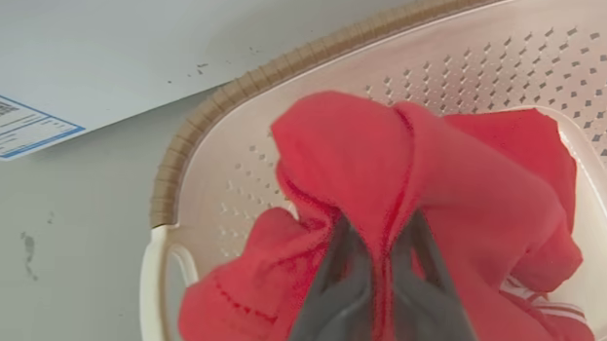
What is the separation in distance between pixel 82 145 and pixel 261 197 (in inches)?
9.45

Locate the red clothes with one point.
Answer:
(475, 193)

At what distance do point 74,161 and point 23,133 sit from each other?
0.055 metres

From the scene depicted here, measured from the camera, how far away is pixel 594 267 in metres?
0.323

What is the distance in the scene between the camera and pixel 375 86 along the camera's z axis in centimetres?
28.2

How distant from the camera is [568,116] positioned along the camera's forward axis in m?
0.336

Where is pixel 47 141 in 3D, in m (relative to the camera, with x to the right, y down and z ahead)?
(-0.204, -0.022, 0.429)

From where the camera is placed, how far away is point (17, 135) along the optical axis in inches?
15.89

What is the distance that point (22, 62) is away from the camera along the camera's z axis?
1.035 feet

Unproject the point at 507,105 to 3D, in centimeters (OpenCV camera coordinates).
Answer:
(14.6, -4.7, 33.1)

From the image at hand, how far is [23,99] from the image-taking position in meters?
0.356

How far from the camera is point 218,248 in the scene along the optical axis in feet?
0.838

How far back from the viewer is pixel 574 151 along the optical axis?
347 millimetres
